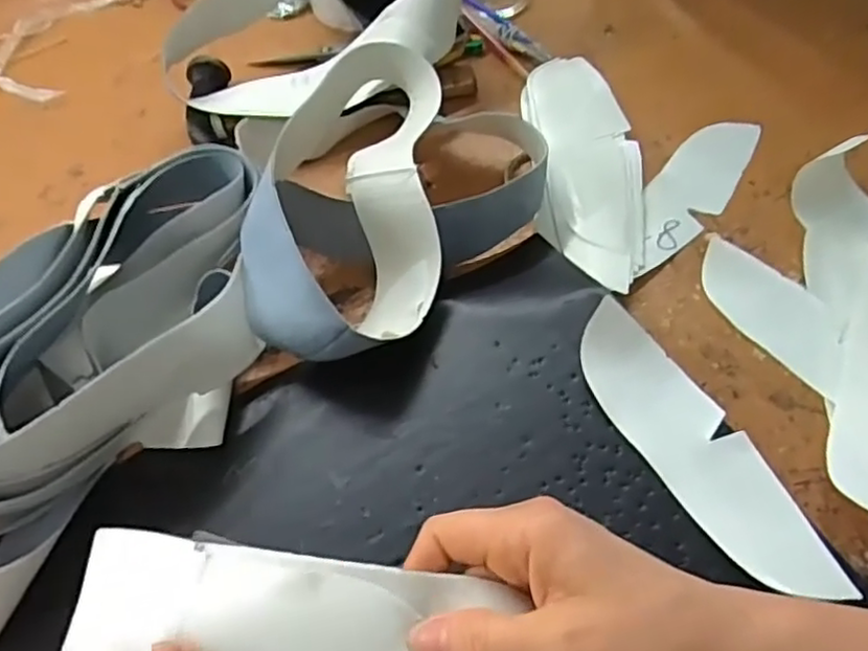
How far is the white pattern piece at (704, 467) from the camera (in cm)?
40.0
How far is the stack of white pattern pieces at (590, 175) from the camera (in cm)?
54.2
